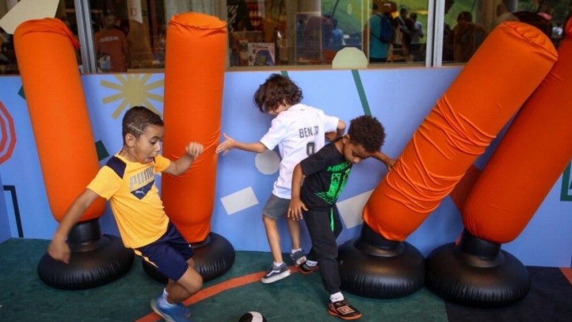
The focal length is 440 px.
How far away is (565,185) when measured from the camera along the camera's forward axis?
9.61 ft

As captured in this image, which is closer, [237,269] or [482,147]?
[482,147]

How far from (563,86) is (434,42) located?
93 cm

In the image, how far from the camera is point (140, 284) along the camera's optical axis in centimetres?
308

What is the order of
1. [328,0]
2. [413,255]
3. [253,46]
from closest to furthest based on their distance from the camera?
[413,255]
[253,46]
[328,0]

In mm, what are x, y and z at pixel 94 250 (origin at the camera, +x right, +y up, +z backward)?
(-1323, -619, -3104)

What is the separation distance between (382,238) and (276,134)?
943mm

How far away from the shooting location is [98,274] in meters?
3.01

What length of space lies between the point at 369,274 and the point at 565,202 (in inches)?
57.9

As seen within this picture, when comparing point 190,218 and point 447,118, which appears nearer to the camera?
point 447,118

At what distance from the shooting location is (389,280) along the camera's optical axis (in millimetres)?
2712

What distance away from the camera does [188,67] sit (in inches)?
102

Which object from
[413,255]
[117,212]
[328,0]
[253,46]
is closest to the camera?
[117,212]

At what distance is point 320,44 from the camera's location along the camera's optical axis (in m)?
7.38

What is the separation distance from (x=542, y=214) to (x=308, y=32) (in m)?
6.76

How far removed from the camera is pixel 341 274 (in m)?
2.80

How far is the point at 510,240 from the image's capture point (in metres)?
2.67

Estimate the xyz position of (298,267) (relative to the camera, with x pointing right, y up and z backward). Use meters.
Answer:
(0.09, -0.77, -3.20)

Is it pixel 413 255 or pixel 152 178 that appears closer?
pixel 152 178

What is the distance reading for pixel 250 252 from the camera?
3.50m

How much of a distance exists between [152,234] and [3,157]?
2184mm

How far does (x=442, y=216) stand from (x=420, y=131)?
34.5 inches

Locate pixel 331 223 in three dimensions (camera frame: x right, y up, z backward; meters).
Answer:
(0.29, -0.40, -2.83)
